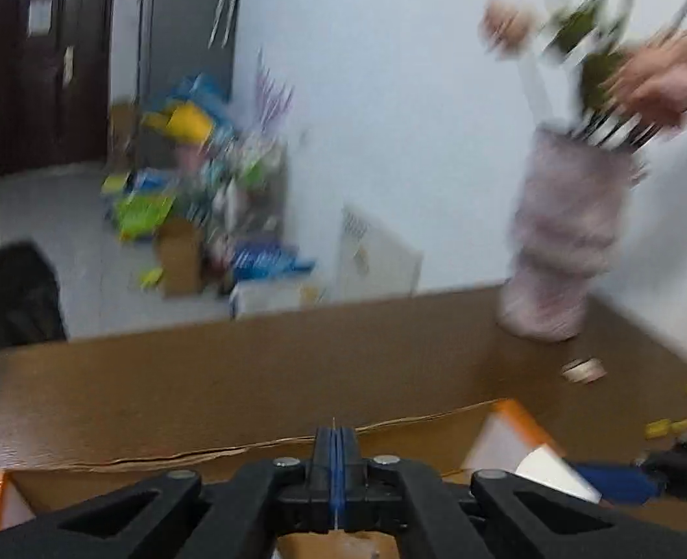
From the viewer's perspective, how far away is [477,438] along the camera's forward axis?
318mm

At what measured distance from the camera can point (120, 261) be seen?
2.228 metres

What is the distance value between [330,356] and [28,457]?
28.2 centimetres

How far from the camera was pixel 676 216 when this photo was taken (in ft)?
1.794

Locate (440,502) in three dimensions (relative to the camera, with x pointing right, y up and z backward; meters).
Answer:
(0.018, -0.040, -0.080)

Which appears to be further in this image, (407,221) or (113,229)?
(113,229)

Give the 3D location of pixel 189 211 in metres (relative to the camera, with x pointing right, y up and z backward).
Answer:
(-0.764, 0.345, -2.324)

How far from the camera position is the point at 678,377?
0.479 meters

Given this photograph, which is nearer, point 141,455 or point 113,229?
point 141,455

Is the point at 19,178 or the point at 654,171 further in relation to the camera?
the point at 19,178

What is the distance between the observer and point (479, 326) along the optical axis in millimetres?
534

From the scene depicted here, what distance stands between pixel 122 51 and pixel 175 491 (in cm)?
444.1

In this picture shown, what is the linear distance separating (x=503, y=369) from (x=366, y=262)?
0.905m

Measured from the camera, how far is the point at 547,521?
0.249 ft

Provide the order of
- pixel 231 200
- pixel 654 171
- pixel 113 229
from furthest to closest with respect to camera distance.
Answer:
pixel 113 229 > pixel 231 200 > pixel 654 171

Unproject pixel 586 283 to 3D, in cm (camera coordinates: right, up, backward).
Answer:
(27.6, 0.0, -50.3)

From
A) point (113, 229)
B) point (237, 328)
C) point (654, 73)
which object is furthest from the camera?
point (113, 229)

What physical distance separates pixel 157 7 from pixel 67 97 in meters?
1.897

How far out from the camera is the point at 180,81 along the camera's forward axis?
2.443m

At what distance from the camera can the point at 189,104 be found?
2260mm

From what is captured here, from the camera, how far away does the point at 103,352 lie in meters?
0.410

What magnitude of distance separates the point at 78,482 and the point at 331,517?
0.661 ft

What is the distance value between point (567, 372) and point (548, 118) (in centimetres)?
47.5
